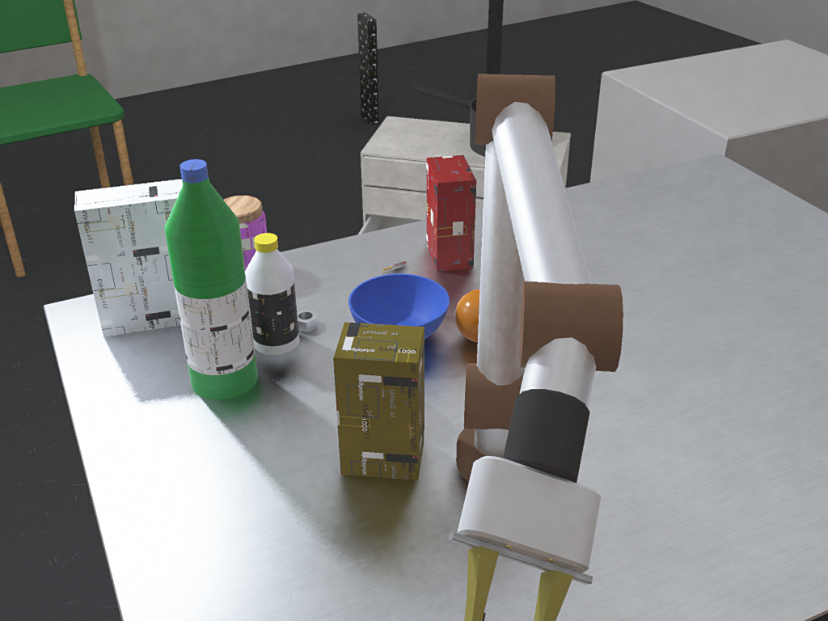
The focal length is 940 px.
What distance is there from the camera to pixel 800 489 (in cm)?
107.4

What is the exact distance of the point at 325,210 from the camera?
3286 mm

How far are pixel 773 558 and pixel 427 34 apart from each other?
425.7cm

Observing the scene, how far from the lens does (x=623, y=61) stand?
459.9 centimetres

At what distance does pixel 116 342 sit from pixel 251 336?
0.241 metres

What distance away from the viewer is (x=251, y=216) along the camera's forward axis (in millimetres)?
1401

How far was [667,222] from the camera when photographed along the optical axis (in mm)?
1614

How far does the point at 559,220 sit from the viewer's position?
2.740 feet

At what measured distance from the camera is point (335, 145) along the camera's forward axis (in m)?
3.761

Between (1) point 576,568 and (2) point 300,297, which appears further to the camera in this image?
(2) point 300,297

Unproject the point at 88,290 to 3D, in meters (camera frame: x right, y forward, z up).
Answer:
(-0.991, 2.852, 0.060)

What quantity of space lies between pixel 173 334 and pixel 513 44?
3.844 meters

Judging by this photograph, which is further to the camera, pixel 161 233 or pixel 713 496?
pixel 161 233

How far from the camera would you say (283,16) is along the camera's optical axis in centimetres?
442.6

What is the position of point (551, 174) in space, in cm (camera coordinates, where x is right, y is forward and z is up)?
(13.0, 88.1, 12.8)

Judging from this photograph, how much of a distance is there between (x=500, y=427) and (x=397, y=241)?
23.42 inches

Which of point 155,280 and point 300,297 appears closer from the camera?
point 155,280

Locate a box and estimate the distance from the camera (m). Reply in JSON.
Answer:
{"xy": [380, 399], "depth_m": 1.029}
